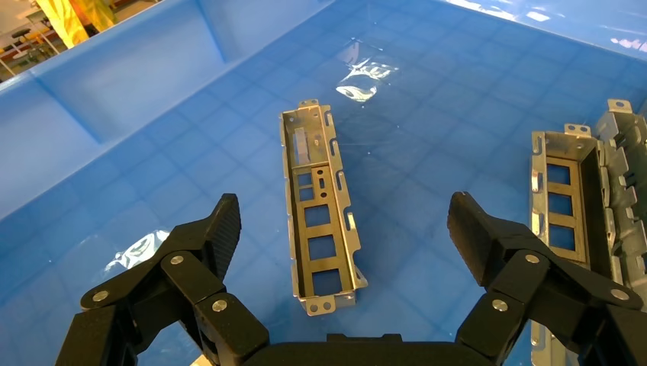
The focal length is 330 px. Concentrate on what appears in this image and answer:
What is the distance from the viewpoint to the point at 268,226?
8.05 inches

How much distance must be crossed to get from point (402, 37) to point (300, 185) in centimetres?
17.8

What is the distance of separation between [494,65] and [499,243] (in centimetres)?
20.0

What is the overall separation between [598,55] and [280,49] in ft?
0.849

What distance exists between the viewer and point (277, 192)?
0.218 meters

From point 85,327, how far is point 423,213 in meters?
0.165

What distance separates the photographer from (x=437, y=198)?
0.656 feet

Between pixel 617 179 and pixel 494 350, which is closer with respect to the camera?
pixel 494 350

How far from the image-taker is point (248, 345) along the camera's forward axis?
0.073 meters

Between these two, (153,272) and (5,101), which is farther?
(5,101)

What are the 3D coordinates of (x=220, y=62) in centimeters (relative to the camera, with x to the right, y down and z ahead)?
(-9.2, -11.1, 29.3)

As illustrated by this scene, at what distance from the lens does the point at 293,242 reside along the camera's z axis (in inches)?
6.81

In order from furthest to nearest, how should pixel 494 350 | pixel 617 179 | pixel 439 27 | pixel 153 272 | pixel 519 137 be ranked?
pixel 439 27 → pixel 519 137 → pixel 617 179 → pixel 153 272 → pixel 494 350

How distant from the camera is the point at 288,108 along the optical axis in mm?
263

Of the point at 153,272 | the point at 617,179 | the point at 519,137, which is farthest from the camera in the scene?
the point at 519,137

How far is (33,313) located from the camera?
19.3 centimetres

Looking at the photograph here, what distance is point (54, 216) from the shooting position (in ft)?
0.761

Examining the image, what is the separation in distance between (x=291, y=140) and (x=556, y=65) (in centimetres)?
21.0

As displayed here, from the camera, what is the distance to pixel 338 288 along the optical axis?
0.175m

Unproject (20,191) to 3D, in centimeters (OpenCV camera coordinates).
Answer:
(-21.6, 0.3, 23.4)

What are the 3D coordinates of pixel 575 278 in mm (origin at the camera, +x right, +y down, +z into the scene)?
(74, 27, 96)

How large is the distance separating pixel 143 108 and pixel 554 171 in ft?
0.971
